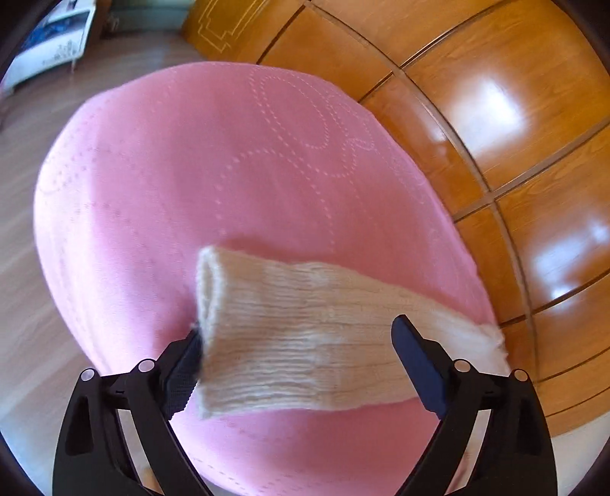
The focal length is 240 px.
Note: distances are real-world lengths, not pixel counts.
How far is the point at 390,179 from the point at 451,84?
39.5 cm

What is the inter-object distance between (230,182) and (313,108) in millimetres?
193

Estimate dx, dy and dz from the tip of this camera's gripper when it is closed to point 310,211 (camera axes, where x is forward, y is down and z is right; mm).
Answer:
(58, -70, 4)

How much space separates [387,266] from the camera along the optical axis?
0.758 feet

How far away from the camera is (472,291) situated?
0.437m

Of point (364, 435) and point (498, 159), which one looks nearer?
point (364, 435)

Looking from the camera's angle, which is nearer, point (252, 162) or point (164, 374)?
point (164, 374)

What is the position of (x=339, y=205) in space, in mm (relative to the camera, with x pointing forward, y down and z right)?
(217, -47, 32)

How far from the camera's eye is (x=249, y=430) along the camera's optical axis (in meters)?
0.096

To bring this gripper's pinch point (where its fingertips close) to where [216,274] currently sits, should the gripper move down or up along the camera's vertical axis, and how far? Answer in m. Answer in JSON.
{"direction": "up", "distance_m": 0.025}

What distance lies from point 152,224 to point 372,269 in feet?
0.591

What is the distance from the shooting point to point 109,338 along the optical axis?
0.074 m

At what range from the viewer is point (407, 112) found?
1.631 feet

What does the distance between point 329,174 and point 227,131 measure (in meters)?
0.109

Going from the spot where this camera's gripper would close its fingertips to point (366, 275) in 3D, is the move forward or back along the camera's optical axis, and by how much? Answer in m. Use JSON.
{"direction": "forward", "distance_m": 0.073}

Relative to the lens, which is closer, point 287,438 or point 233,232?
point 287,438

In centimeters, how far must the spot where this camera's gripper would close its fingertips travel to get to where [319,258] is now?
5.7

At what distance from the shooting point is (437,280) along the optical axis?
0.312 metres

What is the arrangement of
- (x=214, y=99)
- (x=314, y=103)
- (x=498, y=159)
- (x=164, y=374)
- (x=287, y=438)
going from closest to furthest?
(x=164, y=374) < (x=287, y=438) < (x=214, y=99) < (x=314, y=103) < (x=498, y=159)

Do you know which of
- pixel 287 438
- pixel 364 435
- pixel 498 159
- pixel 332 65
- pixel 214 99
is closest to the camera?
pixel 287 438

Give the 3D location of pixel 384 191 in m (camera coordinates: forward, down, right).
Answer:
(0.300, -0.087, 0.107)

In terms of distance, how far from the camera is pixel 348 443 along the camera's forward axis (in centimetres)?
12.3

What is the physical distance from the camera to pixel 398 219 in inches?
11.49

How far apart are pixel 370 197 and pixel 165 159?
21.6 cm

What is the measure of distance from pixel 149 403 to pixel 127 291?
0.202 ft

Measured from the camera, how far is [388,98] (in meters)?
0.503

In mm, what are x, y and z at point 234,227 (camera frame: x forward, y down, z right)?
(141, -18, -44)
